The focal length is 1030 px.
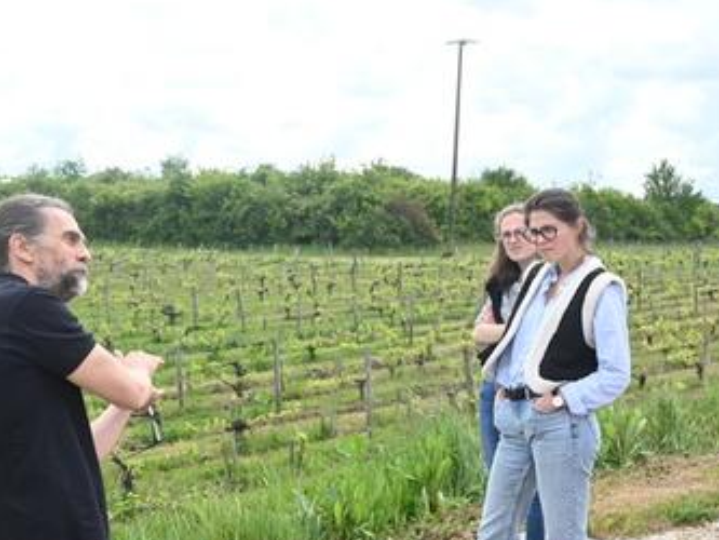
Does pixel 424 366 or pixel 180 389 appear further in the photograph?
pixel 424 366

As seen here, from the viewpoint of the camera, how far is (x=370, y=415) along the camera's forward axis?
35.7ft

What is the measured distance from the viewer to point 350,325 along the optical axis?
2035cm

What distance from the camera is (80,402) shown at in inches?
101

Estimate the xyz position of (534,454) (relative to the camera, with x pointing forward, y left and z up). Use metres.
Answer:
(3.96, -0.68, -0.72)

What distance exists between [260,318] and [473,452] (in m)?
14.6

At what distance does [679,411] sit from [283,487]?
4.13 metres

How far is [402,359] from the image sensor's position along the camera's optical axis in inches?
627

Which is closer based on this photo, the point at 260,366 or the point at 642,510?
the point at 642,510

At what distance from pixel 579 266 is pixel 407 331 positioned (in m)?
15.0

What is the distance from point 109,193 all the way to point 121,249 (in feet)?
47.2

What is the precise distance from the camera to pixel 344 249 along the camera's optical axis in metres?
52.7

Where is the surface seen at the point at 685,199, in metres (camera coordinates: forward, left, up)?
(65.07, -20.27, 4.28)

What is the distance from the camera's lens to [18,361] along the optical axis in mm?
2423

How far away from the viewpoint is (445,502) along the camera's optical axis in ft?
21.9

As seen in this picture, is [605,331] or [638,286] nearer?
[605,331]

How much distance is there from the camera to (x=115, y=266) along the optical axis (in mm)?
34938

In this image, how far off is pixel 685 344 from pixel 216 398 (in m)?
8.29

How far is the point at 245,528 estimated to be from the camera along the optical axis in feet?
17.8

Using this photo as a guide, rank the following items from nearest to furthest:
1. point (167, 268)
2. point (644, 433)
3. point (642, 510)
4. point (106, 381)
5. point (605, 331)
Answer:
point (106, 381)
point (605, 331)
point (642, 510)
point (644, 433)
point (167, 268)

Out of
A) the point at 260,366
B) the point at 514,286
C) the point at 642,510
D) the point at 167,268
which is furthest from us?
the point at 167,268

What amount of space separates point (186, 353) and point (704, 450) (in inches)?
403

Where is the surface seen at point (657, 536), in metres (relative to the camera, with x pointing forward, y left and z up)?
(5.91, -1.73, -1.55)
